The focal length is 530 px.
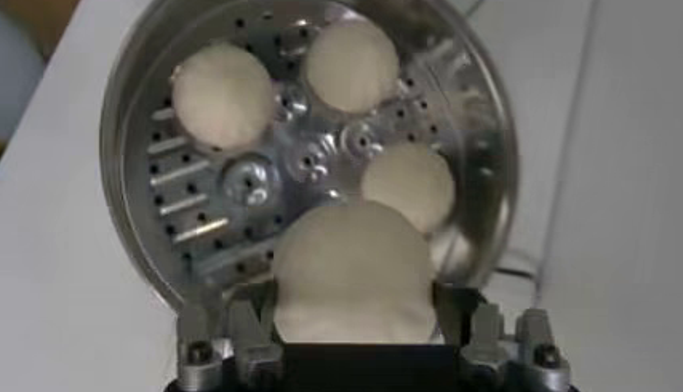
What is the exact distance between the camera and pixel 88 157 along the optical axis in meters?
0.509

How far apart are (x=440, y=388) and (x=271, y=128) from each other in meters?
0.298

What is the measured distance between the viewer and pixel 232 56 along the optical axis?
1.230 feet

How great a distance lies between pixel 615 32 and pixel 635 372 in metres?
0.432

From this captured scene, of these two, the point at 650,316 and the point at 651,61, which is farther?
the point at 651,61

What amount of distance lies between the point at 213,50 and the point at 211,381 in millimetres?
286

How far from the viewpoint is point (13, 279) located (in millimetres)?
477

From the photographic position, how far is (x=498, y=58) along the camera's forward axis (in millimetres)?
671

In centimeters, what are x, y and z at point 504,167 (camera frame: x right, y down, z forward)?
(12.1, -2.2, 39.3)

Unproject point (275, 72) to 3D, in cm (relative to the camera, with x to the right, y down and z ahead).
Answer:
(-5.4, -10.1, 42.4)

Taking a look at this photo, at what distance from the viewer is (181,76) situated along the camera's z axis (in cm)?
37.6

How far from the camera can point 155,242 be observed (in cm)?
37.2

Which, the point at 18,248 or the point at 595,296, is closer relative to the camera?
the point at 18,248

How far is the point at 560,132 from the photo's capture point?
26.99 inches

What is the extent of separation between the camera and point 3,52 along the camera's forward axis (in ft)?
3.165

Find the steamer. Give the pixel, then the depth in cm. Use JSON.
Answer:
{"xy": [135, 114], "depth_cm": 37.8}

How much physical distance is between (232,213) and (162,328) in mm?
182

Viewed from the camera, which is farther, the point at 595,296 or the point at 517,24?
the point at 517,24
